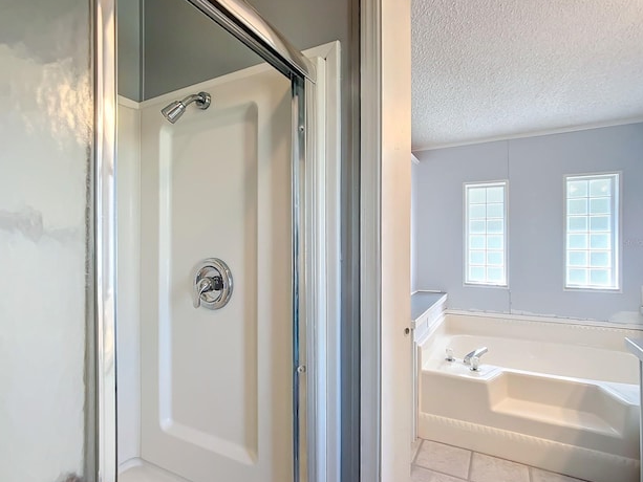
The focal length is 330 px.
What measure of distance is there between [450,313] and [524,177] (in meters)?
1.46

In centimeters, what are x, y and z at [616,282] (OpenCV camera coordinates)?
(250, 35, 275)

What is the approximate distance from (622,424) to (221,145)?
245cm

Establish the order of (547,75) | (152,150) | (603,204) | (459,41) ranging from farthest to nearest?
1. (603,204)
2. (547,75)
3. (459,41)
4. (152,150)

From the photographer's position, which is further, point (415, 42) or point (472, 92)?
point (472, 92)

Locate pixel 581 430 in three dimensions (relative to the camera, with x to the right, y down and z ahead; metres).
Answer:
(1.45, 1.05, 1.80)

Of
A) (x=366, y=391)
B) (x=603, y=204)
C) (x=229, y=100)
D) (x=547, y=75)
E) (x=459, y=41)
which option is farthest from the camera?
(x=603, y=204)

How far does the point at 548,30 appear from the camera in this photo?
5.14 ft

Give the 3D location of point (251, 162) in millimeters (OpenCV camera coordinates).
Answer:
(-221, -246, 1042)

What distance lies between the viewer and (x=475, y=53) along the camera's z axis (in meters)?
1.78

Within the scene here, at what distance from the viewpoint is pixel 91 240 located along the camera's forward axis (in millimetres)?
584

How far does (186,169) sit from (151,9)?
29.5 inches

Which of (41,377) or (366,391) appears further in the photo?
(366,391)

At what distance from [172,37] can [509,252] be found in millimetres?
3115

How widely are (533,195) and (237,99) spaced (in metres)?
2.96

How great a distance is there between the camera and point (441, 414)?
217 cm

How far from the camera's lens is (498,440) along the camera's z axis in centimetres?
197

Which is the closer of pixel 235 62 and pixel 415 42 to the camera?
pixel 235 62

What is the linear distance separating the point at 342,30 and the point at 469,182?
2.76 meters

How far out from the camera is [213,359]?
1.12 meters

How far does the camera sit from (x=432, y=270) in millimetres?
3435

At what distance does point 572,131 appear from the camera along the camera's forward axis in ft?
9.34

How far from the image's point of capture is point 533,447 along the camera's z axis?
6.20ft
